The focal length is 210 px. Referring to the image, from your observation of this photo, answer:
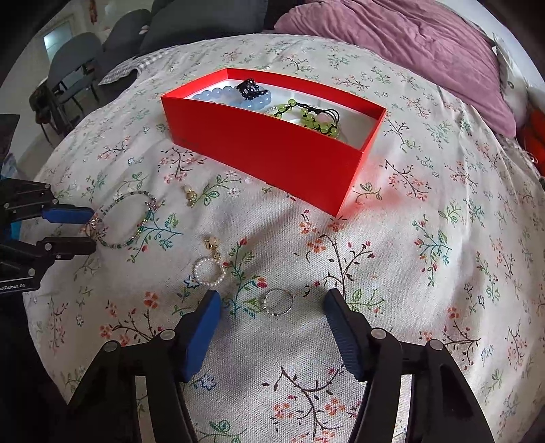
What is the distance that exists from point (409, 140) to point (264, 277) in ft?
0.761

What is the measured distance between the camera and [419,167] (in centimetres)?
17.4

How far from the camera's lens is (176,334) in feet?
0.243

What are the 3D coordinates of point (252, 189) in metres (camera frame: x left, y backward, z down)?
(0.015, -0.153, -0.037)

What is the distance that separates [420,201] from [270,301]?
15.2 centimetres

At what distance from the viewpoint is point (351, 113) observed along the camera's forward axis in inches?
5.81

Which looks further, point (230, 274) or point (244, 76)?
point (244, 76)

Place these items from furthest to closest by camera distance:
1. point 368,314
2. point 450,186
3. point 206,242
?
point 450,186
point 206,242
point 368,314

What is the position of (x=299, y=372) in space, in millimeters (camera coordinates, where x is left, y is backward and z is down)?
(-14, -94, 69)

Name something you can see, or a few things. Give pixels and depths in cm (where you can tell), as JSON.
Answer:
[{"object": "blue bead bracelet", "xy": [224, 95]}, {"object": "small silver ring", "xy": [278, 301]}, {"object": "green beaded bracelet", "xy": [127, 218]}, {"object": "red box", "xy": [272, 153], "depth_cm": 13.0}, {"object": "green bead bracelet", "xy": [313, 119]}, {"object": "purple blanket", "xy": [408, 44]}]

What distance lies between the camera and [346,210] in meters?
0.145

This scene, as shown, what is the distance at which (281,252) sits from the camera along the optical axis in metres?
0.129

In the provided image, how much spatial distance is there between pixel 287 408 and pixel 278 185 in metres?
0.145

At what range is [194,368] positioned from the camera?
6.9 cm

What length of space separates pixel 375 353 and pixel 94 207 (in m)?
0.243

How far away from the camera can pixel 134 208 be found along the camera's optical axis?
0.492ft

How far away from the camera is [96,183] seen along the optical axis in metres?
0.164

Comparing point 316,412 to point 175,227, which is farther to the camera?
point 175,227
